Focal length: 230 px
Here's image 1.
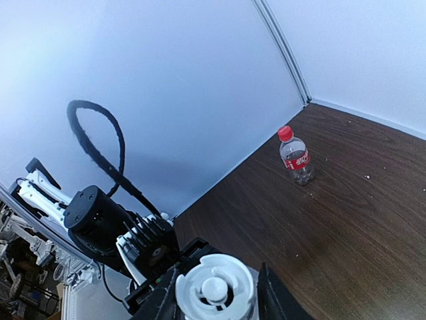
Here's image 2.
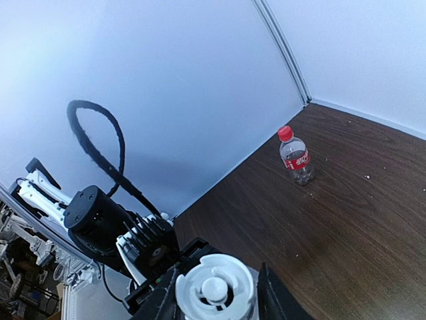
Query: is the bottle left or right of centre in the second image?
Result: right
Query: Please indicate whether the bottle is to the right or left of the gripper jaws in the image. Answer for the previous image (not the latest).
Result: right
